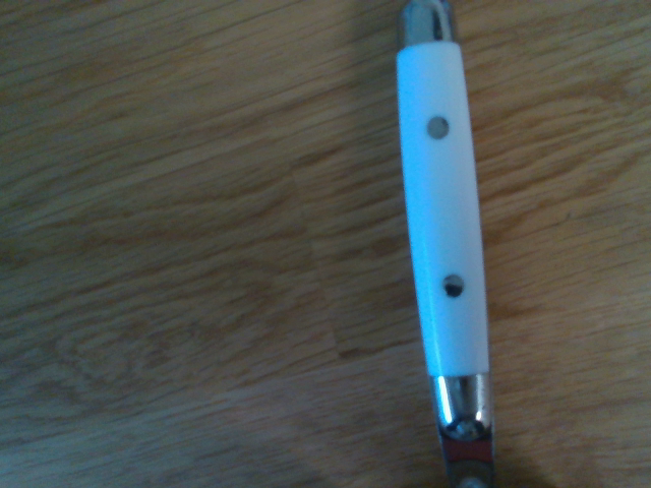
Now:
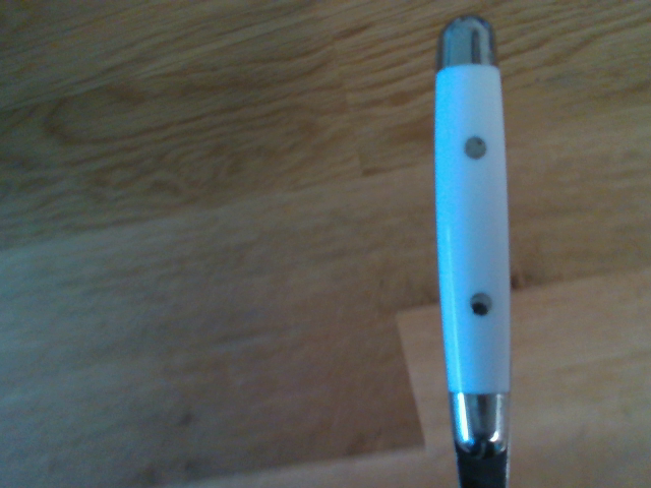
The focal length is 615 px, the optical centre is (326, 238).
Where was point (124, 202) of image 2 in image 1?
out of view
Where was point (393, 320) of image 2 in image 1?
out of view
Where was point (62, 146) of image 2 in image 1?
out of view
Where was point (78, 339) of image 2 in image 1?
out of view
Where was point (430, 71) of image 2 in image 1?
hidden
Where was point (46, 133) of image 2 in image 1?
out of view
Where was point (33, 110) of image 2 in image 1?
out of view
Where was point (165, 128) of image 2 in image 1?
[54, 302]
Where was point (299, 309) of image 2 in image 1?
out of view
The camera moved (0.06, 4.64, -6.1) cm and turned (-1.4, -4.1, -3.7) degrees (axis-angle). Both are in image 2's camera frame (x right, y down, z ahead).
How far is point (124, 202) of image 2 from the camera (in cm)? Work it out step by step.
Match in image 1: out of view, so can't triangulate
Depth ≈ 22.0 cm
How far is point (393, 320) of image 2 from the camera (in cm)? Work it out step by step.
Match in image 1: out of view, so can't triangulate
Depth ≈ 21.1 cm
